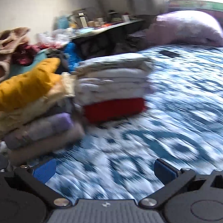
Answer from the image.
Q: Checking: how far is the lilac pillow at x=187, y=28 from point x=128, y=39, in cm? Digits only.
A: 80.7
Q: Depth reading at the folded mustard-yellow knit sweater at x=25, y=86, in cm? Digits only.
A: 31.0
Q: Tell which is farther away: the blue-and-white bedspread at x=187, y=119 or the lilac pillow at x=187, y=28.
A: lilac pillow
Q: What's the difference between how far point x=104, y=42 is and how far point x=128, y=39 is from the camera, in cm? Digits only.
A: 41.3
